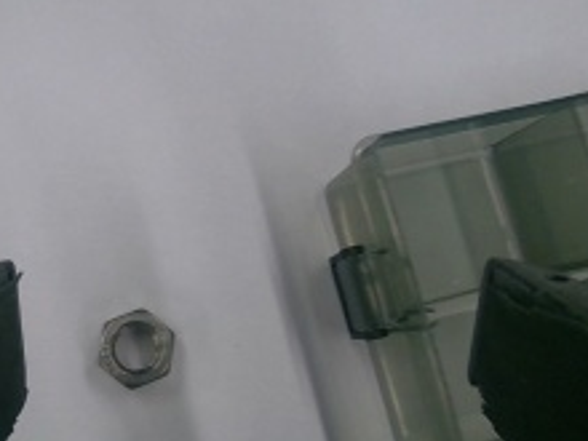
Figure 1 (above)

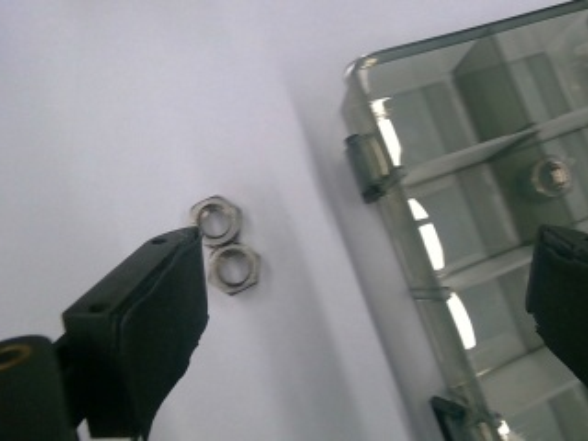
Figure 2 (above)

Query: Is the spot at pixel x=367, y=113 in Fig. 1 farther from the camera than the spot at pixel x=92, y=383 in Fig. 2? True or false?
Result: True
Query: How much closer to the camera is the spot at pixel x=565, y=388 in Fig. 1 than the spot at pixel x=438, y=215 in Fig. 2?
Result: 106 millimetres
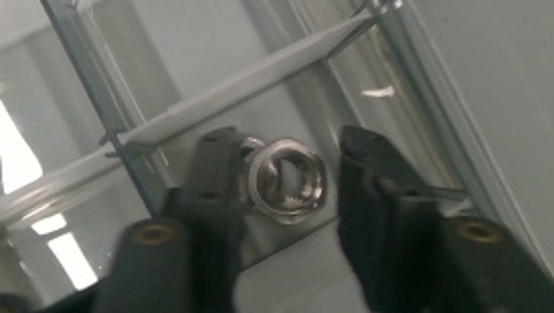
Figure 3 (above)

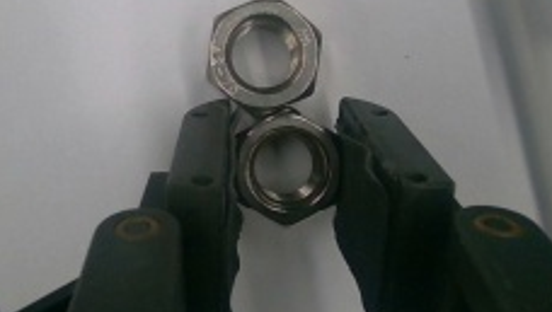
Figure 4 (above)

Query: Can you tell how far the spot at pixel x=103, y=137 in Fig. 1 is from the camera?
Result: 181 millimetres
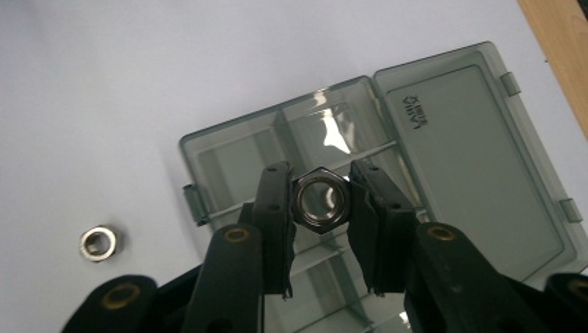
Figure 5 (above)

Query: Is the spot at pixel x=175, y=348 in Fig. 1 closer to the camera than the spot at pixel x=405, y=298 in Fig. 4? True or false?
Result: False
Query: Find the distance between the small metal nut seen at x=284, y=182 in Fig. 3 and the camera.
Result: 125 millimetres
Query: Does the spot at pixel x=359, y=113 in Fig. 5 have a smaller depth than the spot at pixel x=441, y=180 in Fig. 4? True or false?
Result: False
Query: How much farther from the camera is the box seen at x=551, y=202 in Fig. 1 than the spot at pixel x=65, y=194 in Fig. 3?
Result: 68 millimetres
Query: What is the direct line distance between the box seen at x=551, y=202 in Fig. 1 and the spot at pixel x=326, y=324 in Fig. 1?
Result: 79 millimetres
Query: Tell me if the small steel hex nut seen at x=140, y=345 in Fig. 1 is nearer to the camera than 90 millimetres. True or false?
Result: False
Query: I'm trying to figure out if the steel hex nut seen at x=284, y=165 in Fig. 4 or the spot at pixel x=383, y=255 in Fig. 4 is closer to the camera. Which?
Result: The spot at pixel x=383, y=255 in Fig. 4
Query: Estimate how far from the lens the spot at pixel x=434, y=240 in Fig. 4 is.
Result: 72 millimetres
